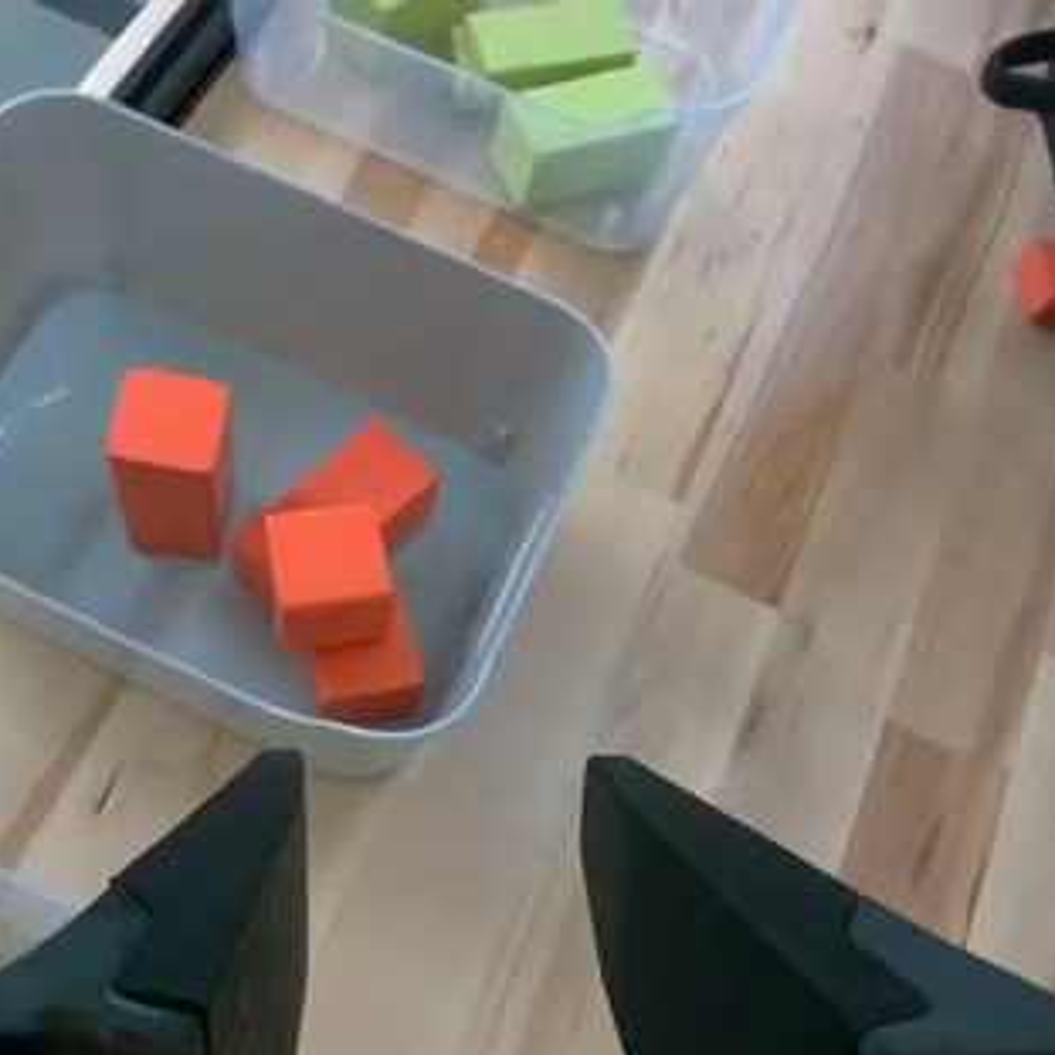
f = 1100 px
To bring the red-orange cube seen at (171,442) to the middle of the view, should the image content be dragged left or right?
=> right
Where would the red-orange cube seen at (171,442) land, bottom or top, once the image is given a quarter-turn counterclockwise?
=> bottom
